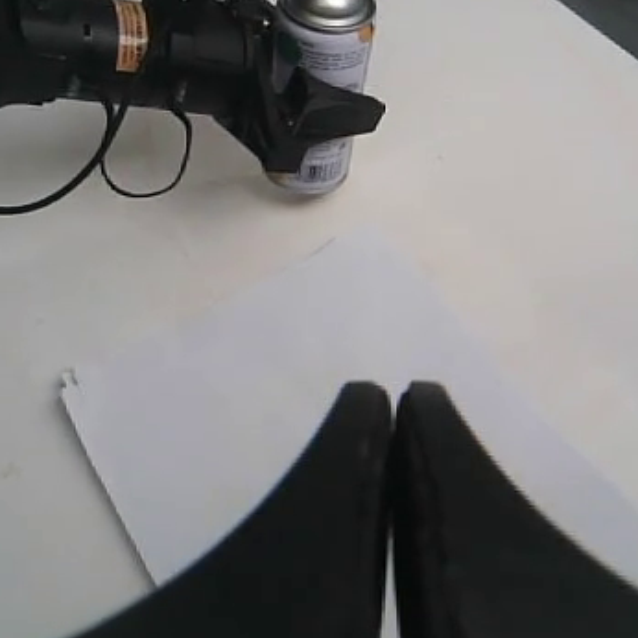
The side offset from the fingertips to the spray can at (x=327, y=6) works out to 27 mm left.
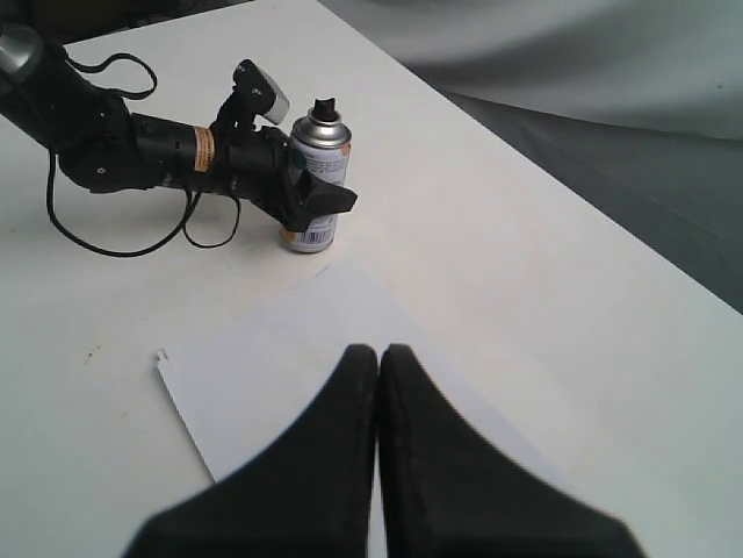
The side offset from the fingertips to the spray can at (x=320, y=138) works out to 43 mm left.
